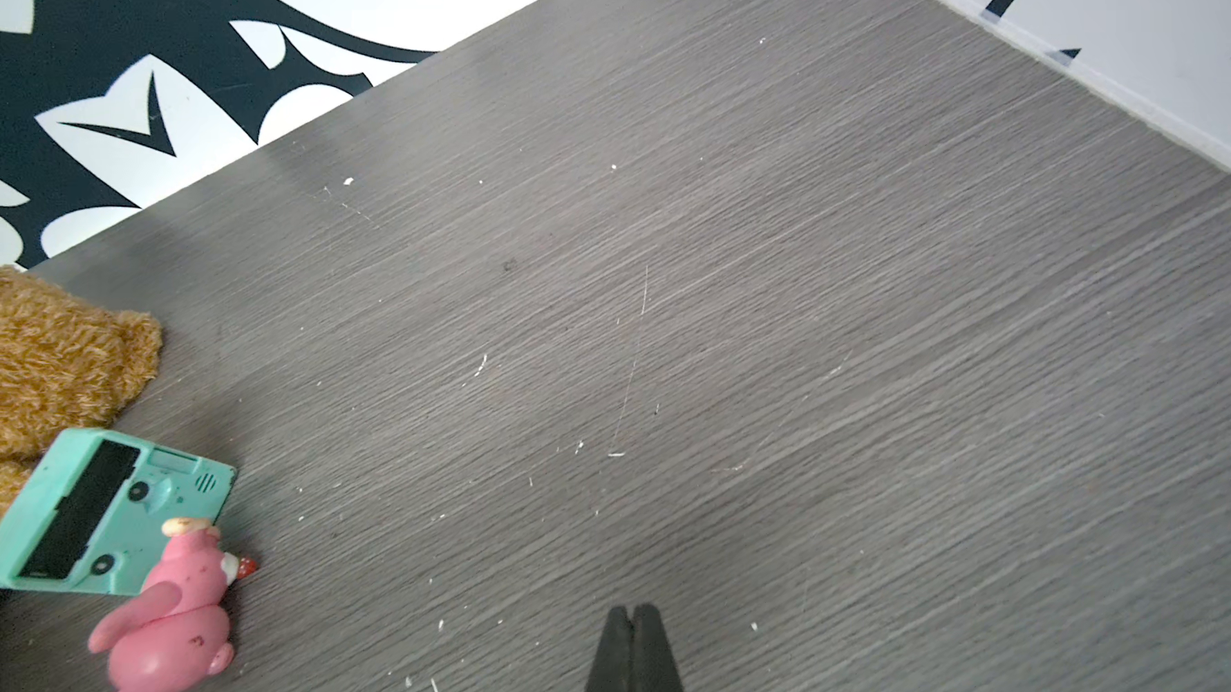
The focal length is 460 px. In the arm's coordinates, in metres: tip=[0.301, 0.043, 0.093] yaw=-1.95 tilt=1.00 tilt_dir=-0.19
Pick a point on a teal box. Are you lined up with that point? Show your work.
Teal box: at (108, 487)
Going straight down, the gripper lands at: (700, 631)
Gap right in the image ≈ -0.244 m
Gap up in the image ≈ 0.054 m
Image right, in the arm's axes = (cos(yaw), sin(yaw)) = (cos(-1.95), sin(-1.95)) = (-0.370, -0.929)
Image up, in the arm's axes = (-sin(yaw), cos(yaw)) = (0.929, -0.370)
Move = gap right × image right + gap up × image up = -0.244 × (-0.370, -0.929) + 0.054 × (0.929, -0.370) = (0.140, 0.207) m
New position = tip + move = (0.301, 0.043) + (0.140, 0.207) = (0.441, 0.250) m
Distance to move = √(0.140² + 0.207²) = 0.250 m
Lined up (within 0.02 m)? 0.250 ≥ 0.02, so no
